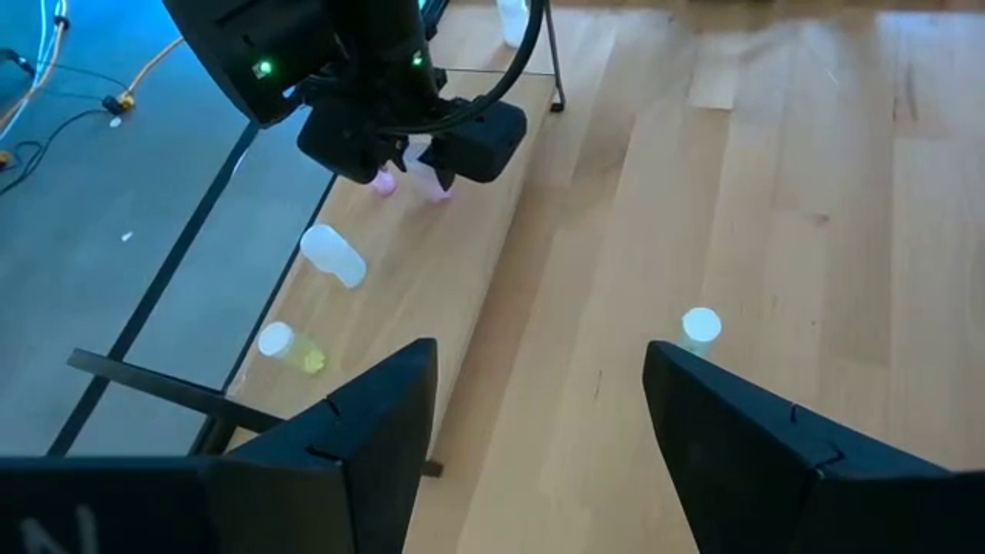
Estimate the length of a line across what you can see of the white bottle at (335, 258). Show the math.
Physical size ≈ 6.8 cm
Opposite edges: (307, 230), (360, 283)
Apparent size = √((360 − 307)² + (283 − 230)²) = 75 px
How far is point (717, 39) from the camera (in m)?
0.553
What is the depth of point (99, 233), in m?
1.913
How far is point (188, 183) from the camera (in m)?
1.927
